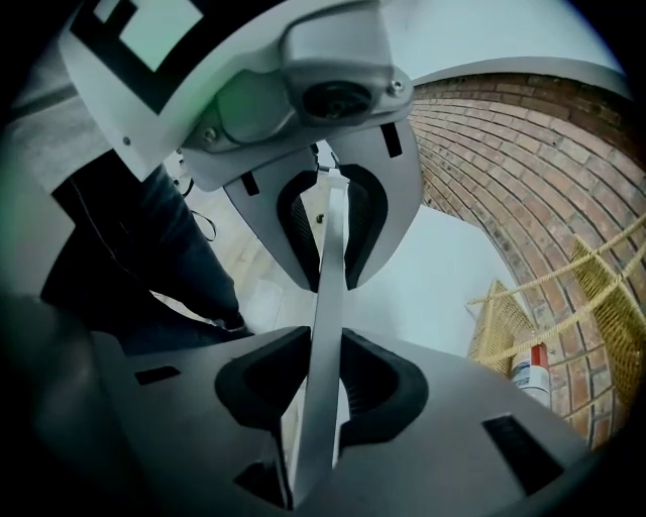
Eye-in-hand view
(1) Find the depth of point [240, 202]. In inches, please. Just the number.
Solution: 3.7
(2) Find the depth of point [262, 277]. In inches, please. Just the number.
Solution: 39.7
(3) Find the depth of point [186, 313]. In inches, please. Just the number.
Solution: 30.6
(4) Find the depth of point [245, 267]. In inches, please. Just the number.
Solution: 40.5
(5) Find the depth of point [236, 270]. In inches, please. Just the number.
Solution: 39.6
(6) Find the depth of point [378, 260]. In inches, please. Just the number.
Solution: 4.6
